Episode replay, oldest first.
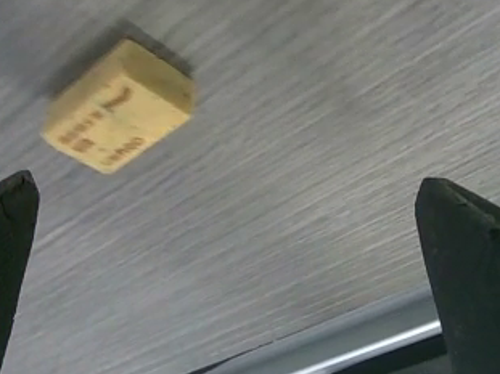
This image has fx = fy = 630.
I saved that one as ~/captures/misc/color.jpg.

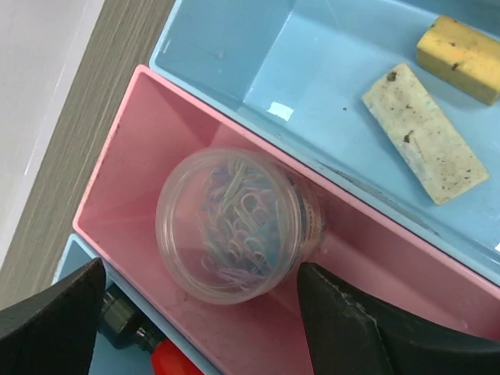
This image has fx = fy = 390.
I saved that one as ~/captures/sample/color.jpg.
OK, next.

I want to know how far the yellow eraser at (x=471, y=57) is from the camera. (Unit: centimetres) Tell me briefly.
I'd estimate 13.0 cm.
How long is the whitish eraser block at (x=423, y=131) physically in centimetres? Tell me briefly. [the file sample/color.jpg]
Estimated 5.4 cm.
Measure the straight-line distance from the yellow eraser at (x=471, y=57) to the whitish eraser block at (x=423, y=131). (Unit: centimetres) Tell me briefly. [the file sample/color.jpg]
Best guess: 2.8 cm.
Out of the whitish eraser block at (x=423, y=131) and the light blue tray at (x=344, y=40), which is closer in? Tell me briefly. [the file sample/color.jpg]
The whitish eraser block is closer.
